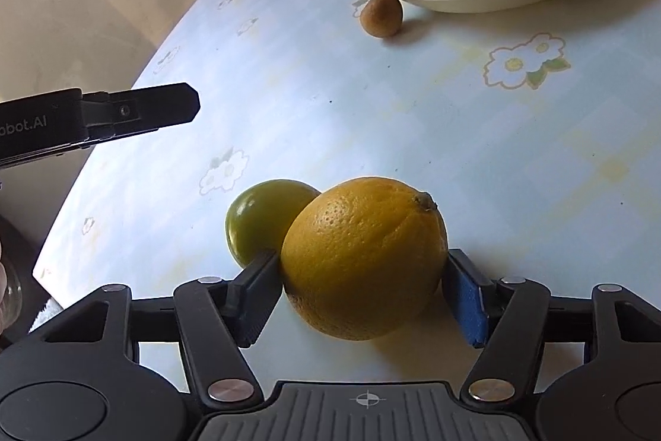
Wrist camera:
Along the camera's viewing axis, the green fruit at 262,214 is 16 cm out.
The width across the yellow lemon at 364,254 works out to 5 cm.
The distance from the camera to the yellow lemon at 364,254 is 11 cm.
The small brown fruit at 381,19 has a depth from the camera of 27 cm.
